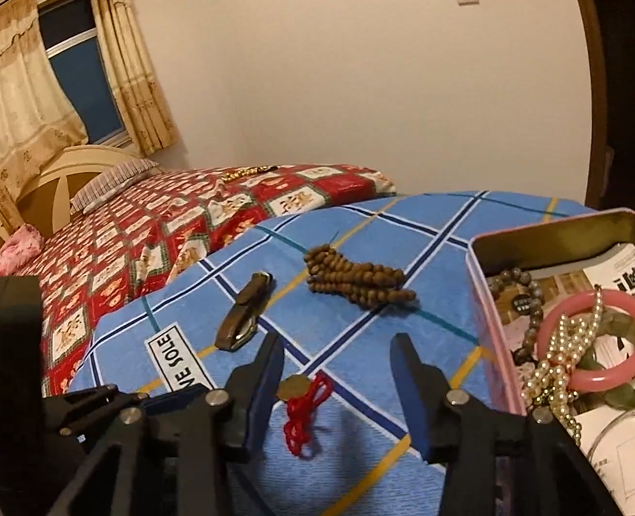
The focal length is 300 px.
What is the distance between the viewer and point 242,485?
125 mm

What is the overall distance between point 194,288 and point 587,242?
13.86 inches

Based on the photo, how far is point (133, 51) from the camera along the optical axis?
145.2cm

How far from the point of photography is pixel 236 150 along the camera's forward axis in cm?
222.0

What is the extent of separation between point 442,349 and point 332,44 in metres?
1.492

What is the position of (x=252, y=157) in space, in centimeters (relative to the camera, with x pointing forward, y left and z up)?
(213.3, 49.7, 76.2)

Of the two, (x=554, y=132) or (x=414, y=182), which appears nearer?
(x=554, y=132)

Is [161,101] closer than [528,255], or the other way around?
[528,255]

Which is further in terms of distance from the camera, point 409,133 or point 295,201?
point 409,133

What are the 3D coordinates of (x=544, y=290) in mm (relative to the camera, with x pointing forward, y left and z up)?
(165, -160, -22)

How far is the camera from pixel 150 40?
154.5 centimetres

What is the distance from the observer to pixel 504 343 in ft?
0.357

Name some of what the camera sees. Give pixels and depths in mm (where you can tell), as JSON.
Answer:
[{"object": "red patterned bedspread", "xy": [171, 235], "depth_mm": 445}, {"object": "open tin", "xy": [482, 254]}, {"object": "pink bangle", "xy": [593, 337]}]

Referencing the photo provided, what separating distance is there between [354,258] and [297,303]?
2.51 inches

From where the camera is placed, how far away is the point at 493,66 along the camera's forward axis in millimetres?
804

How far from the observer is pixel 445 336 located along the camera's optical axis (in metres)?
0.174

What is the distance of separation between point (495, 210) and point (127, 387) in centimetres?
36.7

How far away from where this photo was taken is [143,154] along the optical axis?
1790 millimetres
